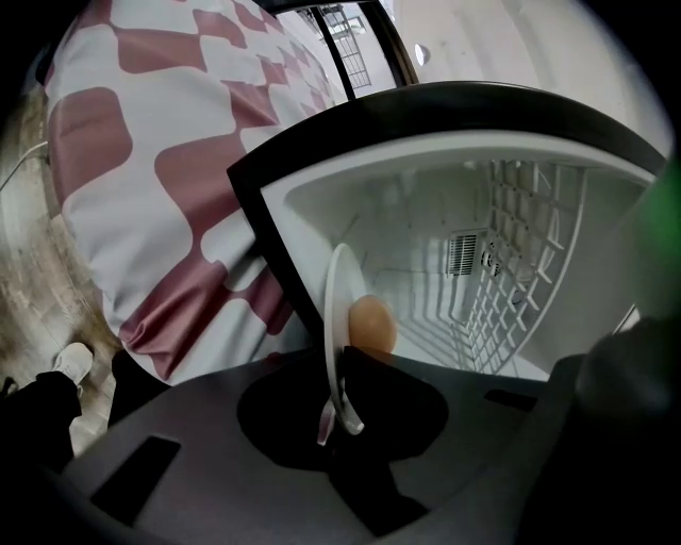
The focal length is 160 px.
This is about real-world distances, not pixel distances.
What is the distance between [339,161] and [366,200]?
21.5 cm

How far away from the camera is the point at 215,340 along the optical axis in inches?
3.34

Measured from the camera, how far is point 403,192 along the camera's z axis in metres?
0.234

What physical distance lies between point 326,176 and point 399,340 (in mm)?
376

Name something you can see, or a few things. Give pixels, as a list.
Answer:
- egg (372, 325)
- plate (335, 320)
- white wire shelf (521, 256)

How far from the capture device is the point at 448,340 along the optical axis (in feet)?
0.994

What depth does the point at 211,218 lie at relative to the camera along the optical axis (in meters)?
0.090

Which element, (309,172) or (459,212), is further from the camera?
(459,212)

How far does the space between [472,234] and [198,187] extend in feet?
1.203

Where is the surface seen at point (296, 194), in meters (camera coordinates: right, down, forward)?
(-0.024, -0.043, 0.084)

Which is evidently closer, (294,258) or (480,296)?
(294,258)

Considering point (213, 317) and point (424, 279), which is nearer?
point (213, 317)

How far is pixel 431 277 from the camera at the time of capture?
1.007ft

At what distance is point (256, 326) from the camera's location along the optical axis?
0.118 m

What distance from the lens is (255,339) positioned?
4.57 inches

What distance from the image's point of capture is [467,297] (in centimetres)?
30.1

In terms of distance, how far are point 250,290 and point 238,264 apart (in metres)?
0.022

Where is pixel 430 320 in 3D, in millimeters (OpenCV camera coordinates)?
(225, 125, 358)
